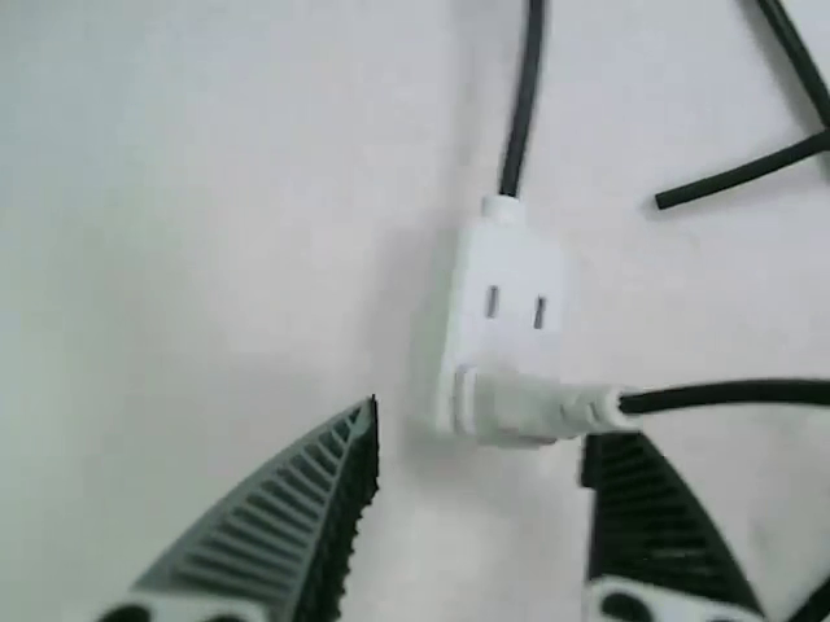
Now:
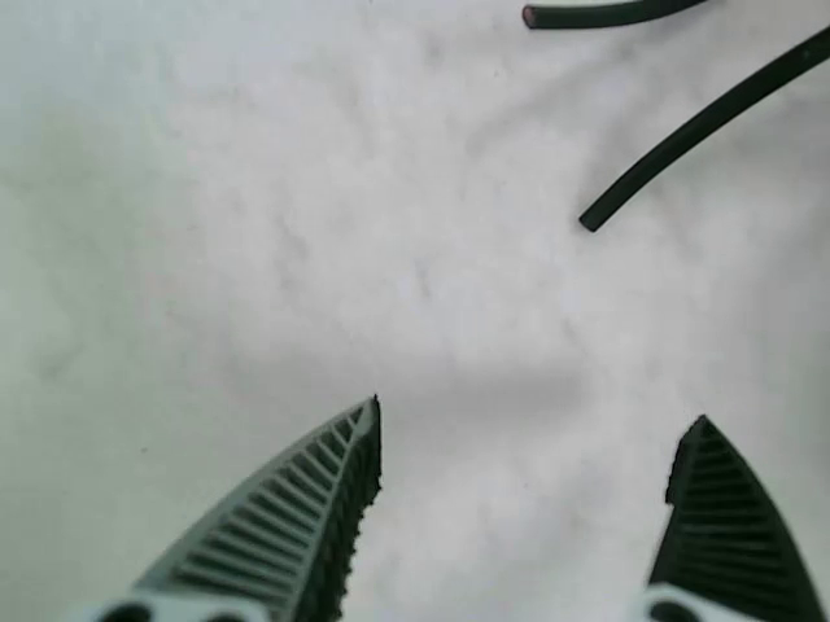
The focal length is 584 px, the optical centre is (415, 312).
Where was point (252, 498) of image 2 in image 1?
on the gripper
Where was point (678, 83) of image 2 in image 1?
out of view
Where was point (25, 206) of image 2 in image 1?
out of view
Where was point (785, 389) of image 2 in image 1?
out of view
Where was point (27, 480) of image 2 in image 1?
out of view
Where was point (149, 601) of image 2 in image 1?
on the gripper
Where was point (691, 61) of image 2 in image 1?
out of view
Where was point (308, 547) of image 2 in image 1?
on the gripper
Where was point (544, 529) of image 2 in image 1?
out of view
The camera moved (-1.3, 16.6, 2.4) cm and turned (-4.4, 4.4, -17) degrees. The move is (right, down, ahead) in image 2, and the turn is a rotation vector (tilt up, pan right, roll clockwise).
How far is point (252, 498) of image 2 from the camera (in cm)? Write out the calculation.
In image 1: it moves with the camera, so can't triangulate
Depth ≈ 9.4 cm
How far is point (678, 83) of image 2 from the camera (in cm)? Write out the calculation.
In image 1: out of view, so can't triangulate
Depth ≈ 13.7 cm
